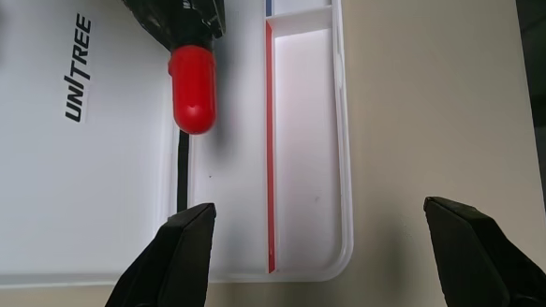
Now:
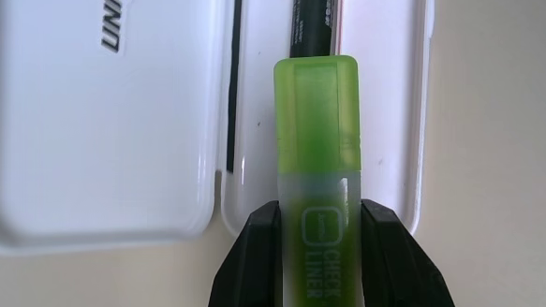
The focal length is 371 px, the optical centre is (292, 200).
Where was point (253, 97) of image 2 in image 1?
[203, 155]
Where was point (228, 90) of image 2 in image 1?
[181, 150]
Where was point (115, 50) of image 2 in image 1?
[77, 120]
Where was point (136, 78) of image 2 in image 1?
[95, 141]
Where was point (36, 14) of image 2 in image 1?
[9, 94]
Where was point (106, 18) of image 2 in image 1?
[70, 96]
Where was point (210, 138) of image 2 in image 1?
[164, 191]
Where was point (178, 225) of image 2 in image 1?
hidden
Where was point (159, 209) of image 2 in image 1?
[115, 253]
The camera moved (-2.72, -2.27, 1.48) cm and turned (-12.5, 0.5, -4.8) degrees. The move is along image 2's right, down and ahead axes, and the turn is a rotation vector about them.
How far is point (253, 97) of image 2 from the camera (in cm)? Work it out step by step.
Match in image 1: (203, 155)
Lens distortion: small
Without the rotation = (203, 155) rotated by (12.5, -0.5, 4.8) degrees = (202, 61)
Disparity in x = 202 - 253 = -51 px
Pixels from centre = 202 - 292 = -90 px
Depth = (focal length * move right - pixels from centre * move ahead) / disparity = (371 * (-2.72) - (-90) * 1.48) / (-51) = (-1009.12 - (-133.2)) / (-51) = -875.92 / (-51) = 17.2 cm
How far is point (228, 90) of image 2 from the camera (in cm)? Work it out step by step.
Match in image 1: (181, 150)
Lens distortion: small
Without the rotation = (181, 150) rotated by (12.5, -0.5, 4.8) degrees = (179, 53)
Disparity in x = 179 - 228 = -49 px
Pixels from centre = 179 - 292 = -113 px
Depth = (focal length * move right - pixels from centre * move ahead) / disparity = (371 * (-2.72) - (-113) * 1.48) / (-49) = (-1009.12 - (-167.24)) / (-49) = -841.88 / (-49) = 17.2 cm
